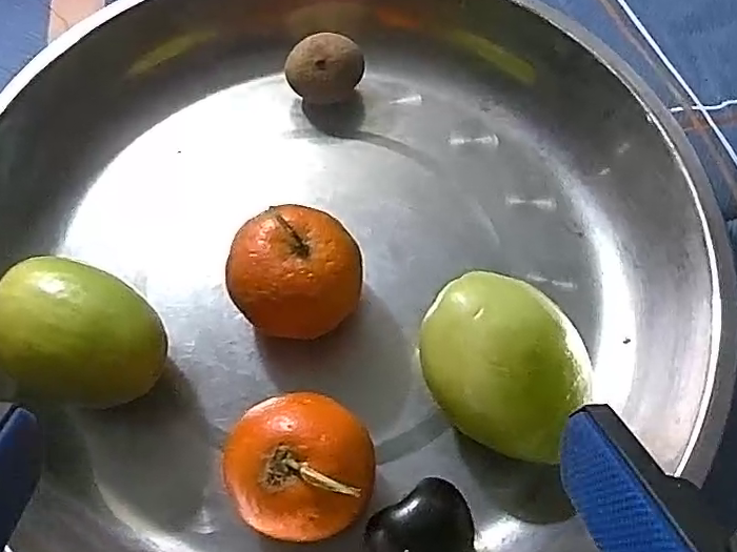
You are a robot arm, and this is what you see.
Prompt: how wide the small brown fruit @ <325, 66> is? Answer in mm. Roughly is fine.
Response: Approximately 27mm

